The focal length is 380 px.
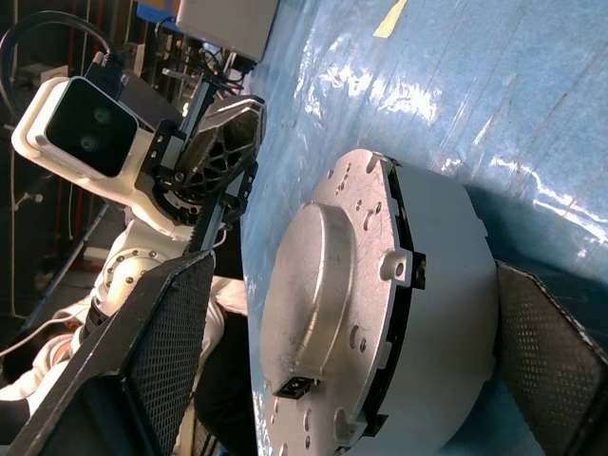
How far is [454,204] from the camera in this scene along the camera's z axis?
9.6cm

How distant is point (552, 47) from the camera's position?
9.9 centimetres

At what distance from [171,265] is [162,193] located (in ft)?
0.431

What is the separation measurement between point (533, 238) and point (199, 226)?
0.155 m

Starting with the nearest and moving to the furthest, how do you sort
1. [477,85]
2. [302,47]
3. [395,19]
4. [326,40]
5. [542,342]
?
[542,342] → [477,85] → [395,19] → [326,40] → [302,47]

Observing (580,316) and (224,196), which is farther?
(224,196)

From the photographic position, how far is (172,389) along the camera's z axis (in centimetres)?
7.3

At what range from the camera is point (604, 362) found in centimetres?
5.7

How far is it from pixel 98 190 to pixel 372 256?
0.171 metres

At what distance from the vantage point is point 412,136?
0.154 meters

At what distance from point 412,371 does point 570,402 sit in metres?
0.028

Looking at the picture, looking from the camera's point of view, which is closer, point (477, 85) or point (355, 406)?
point (355, 406)

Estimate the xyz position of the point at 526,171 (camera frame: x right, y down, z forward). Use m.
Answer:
(0.061, -0.015, 0.099)

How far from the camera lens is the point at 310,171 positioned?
26.9 cm

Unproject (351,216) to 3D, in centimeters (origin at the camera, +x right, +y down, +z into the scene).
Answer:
(1.5, -0.3, 10.7)

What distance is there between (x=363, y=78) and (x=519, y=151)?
0.430 ft

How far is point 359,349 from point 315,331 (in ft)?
0.044

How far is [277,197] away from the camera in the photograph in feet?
1.111

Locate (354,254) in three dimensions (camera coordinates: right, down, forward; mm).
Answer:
(15, 7, 97)

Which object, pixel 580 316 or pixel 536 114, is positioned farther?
pixel 536 114

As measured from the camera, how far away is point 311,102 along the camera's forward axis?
301mm

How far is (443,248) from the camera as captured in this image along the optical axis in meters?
0.087

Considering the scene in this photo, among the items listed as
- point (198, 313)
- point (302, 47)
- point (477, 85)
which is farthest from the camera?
point (302, 47)
